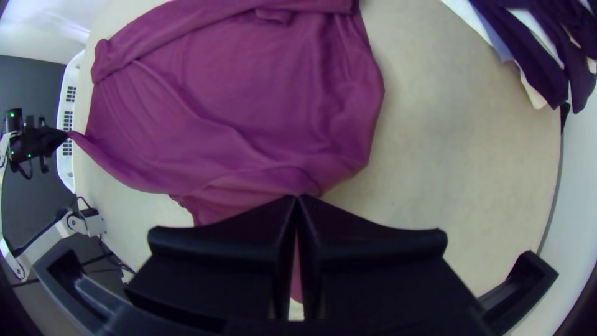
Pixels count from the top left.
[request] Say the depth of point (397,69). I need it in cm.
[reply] It's 19.1 cm away.
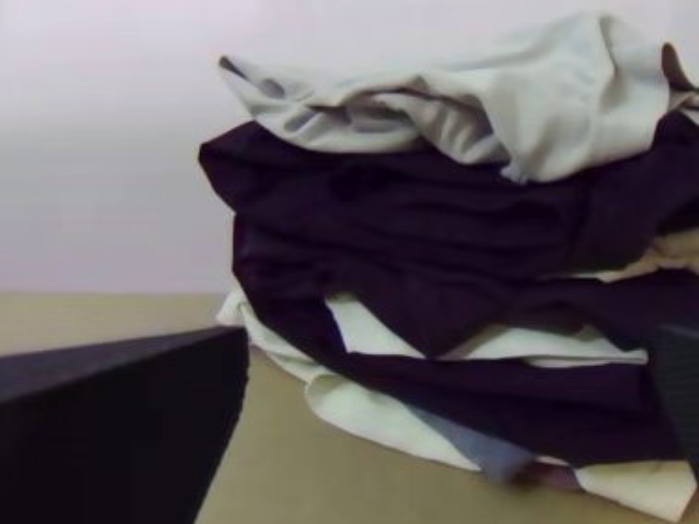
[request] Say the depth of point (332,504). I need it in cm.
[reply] It's 30.0 cm away.
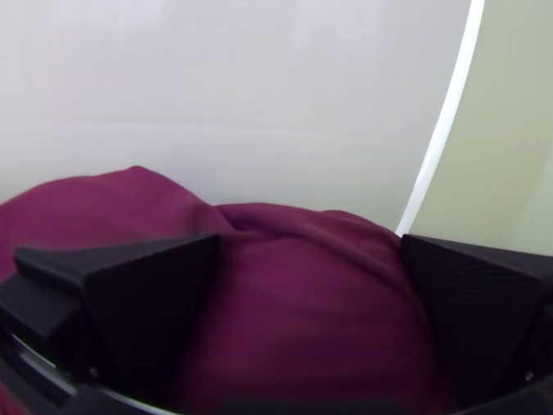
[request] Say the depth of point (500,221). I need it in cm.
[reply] It's 71.8 cm away.
